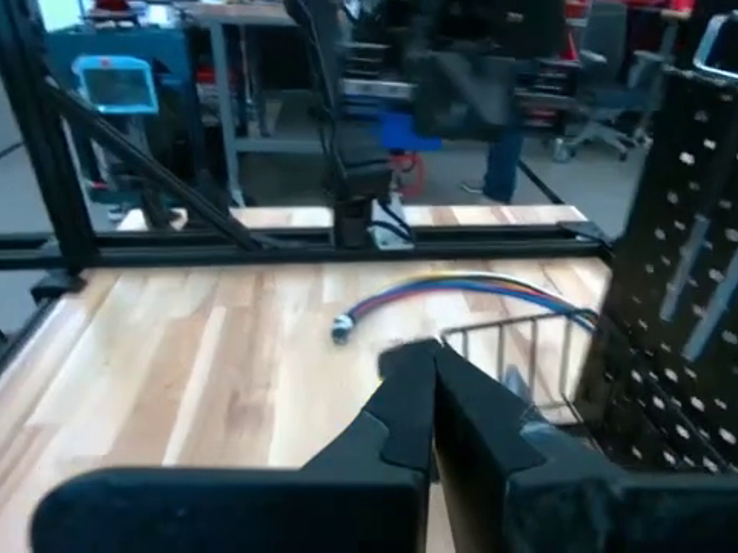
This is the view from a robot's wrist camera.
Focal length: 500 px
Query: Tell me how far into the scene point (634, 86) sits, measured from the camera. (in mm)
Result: 3579 millimeters
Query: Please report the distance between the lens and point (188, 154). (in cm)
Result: 264.1 centimeters
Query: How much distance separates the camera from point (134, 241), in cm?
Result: 70.9 centimeters
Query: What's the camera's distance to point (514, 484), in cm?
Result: 5.7 centimeters
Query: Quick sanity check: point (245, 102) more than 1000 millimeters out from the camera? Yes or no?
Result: yes
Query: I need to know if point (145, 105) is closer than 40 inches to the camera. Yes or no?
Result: no
